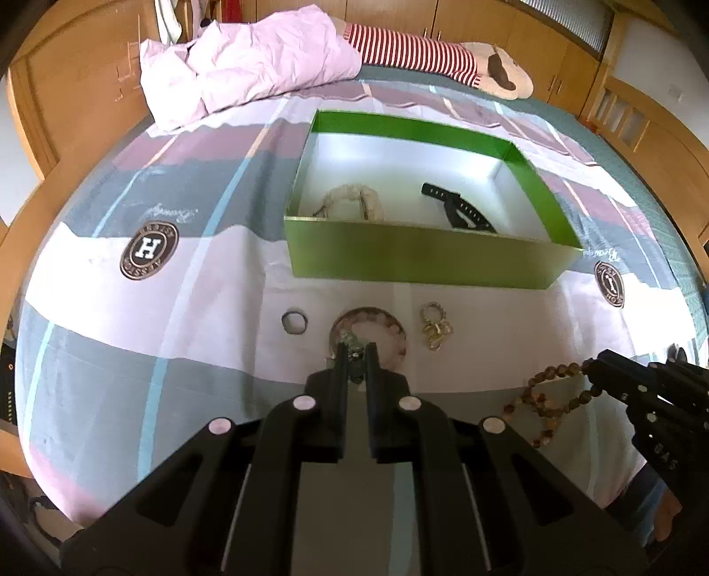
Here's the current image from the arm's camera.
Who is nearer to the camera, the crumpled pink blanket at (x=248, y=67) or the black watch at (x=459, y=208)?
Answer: The black watch.
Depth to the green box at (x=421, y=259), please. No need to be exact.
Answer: Approx. 21 cm.
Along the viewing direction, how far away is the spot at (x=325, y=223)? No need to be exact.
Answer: Approx. 18 cm.
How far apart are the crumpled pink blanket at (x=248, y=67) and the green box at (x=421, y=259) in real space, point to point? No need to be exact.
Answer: Approx. 55 cm.
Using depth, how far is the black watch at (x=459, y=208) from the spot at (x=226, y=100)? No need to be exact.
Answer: Approx. 49 cm.
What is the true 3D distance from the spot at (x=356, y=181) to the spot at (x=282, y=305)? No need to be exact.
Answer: Approx. 18 cm.
